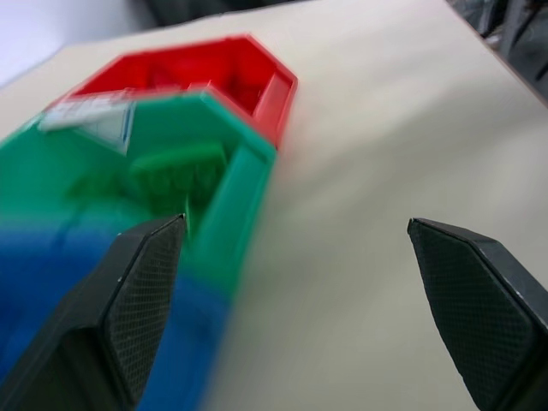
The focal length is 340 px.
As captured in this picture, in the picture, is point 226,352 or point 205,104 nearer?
point 226,352

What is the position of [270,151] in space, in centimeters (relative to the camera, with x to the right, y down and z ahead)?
(-0.2, -4.0, 24.5)

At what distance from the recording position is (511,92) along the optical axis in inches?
11.59

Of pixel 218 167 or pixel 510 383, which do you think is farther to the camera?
pixel 218 167

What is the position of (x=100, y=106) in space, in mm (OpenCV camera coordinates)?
(-126, -73, 245)

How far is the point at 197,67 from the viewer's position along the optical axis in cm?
34.1

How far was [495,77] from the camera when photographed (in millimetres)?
320

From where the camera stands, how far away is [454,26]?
43.0 cm

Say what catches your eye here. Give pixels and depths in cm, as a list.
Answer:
- bins (171, 163): 23.0 cm

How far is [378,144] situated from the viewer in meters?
0.28

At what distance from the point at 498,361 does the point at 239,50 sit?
321 millimetres

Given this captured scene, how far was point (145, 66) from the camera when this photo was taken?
347mm

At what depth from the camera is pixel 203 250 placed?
0.17 metres

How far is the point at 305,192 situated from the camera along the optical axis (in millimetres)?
248

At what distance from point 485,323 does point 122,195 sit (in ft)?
0.85

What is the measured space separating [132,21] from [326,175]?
91.2 centimetres

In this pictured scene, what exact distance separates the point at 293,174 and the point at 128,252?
0.674 feet

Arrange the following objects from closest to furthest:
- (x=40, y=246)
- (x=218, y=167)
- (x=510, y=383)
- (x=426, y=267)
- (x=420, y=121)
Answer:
(x=510, y=383) → (x=426, y=267) → (x=40, y=246) → (x=218, y=167) → (x=420, y=121)
